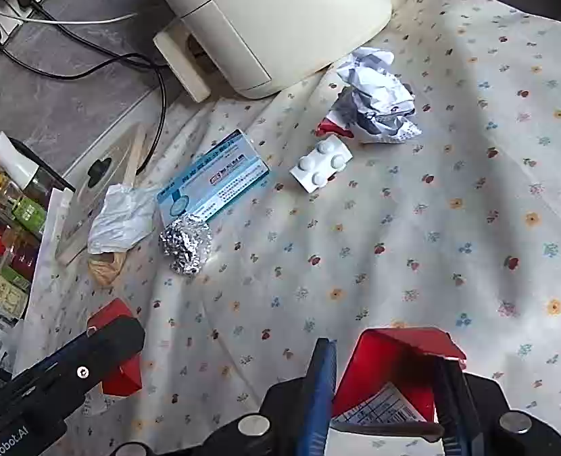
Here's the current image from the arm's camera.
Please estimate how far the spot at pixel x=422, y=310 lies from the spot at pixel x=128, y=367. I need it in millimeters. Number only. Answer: 154
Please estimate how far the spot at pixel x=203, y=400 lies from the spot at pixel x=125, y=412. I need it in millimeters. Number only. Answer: 94
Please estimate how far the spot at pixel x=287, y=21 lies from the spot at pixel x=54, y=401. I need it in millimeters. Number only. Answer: 366
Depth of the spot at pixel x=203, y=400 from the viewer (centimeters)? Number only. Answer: 25.6
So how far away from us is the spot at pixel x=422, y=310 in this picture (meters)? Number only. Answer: 0.198
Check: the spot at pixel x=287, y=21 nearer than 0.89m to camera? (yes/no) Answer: yes
